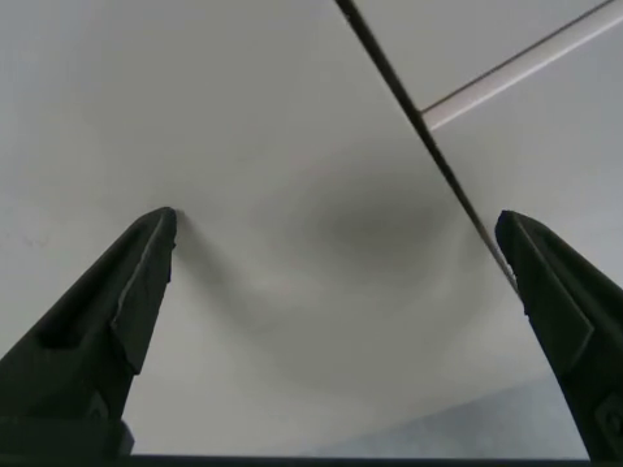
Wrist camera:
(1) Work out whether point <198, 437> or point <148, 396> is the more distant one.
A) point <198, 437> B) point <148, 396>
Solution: A)
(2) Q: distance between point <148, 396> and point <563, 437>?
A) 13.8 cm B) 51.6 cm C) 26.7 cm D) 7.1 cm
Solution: B)
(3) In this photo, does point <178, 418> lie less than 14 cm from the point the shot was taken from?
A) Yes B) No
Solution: B)
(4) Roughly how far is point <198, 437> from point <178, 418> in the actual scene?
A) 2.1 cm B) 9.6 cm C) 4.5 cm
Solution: C)
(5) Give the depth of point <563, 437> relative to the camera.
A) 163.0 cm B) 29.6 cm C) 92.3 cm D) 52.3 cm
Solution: D)
